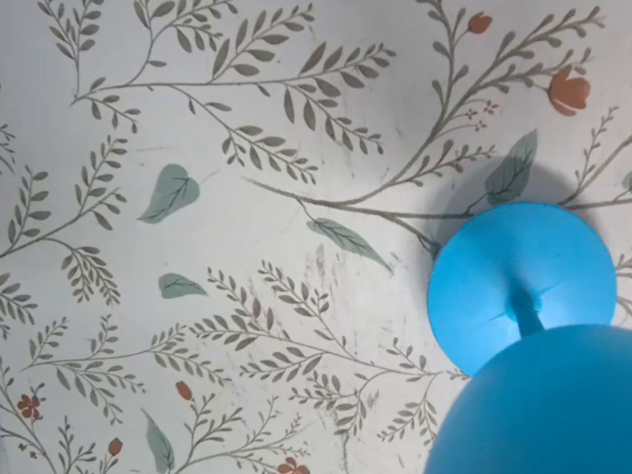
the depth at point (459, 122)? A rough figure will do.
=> Roughly 0.21 m from the viewpoint.
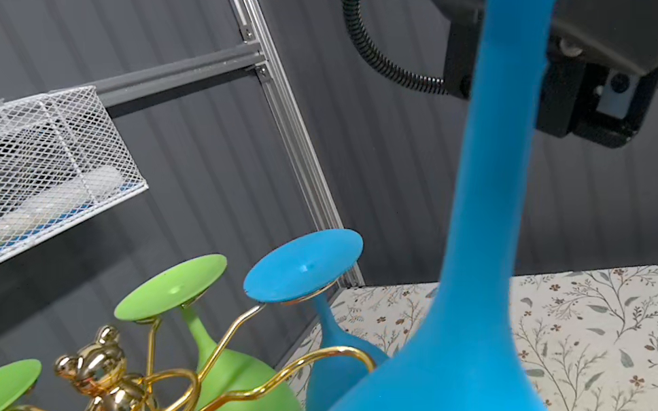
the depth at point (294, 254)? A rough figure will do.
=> Roughly 0.31 m from the viewpoint.
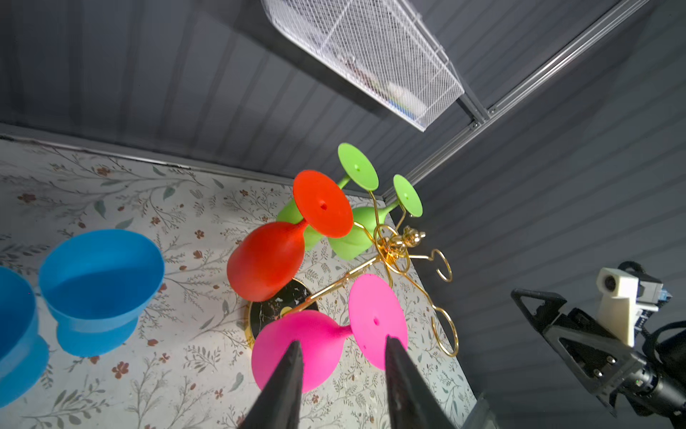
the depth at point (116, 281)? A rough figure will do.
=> Roughly 0.28 m from the viewpoint.
